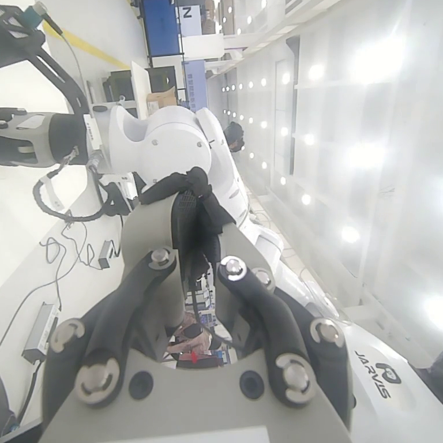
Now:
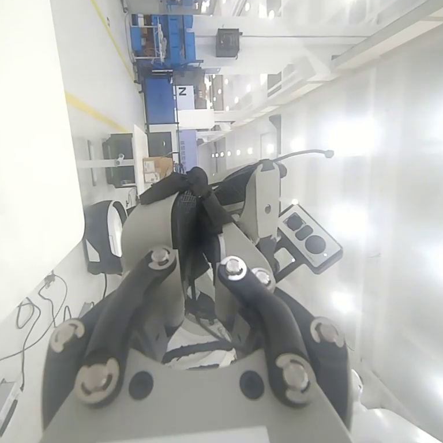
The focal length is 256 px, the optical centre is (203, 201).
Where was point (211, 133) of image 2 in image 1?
[221, 63]
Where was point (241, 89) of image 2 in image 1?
[255, 5]
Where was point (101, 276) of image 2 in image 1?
[117, 218]
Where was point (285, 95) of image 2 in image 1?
[306, 10]
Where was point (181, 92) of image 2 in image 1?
[186, 13]
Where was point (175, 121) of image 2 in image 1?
[179, 52]
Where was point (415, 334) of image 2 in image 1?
[417, 263]
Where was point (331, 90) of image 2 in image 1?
[361, 1]
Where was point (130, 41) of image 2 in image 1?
out of view
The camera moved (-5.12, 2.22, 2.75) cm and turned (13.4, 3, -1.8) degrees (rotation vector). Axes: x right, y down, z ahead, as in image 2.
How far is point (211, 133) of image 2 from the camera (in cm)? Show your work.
Match in image 1: (221, 63)
Lens distortion: small
With the camera's turn undone = (221, 63) rotated by (-13.4, -3, 1.8) degrees = (210, 133)
Shift in x = 210 - 211 = -1 px, too small to triangulate
Depth ≈ 717.5 cm
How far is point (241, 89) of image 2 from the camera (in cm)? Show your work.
Match in image 1: (255, 5)
Lens distortion: small
With the camera's turn undone = (255, 5) rotated by (-13.4, -3, 1.8) degrees = (240, 89)
Shift in x = 240 - 241 = -1 px, too small to triangulate
Depth ≈ 719.0 cm
